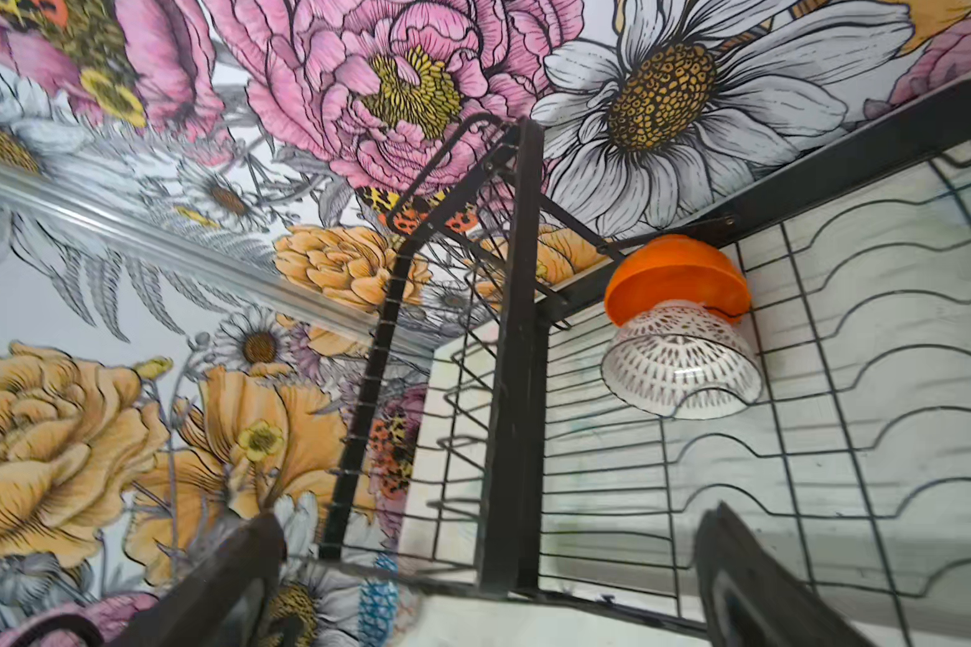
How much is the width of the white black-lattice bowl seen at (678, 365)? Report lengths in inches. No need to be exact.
5 in
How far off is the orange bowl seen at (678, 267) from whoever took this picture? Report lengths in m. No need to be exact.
0.34 m
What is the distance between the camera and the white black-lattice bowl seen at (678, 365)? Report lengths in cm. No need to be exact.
37 cm
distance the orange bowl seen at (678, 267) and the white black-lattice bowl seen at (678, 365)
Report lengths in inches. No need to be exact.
3 in
